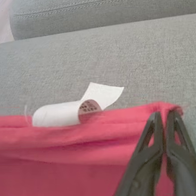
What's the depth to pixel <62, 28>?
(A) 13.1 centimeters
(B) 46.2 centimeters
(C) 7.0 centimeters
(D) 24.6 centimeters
B
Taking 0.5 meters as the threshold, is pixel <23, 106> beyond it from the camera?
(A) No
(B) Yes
A
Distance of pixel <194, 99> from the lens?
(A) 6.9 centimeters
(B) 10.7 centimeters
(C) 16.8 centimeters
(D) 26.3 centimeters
C
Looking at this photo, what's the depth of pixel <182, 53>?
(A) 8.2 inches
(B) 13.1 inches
A
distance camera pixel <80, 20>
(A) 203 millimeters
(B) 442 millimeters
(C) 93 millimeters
B
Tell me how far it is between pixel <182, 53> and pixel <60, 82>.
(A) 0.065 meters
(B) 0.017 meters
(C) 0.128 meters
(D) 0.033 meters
C
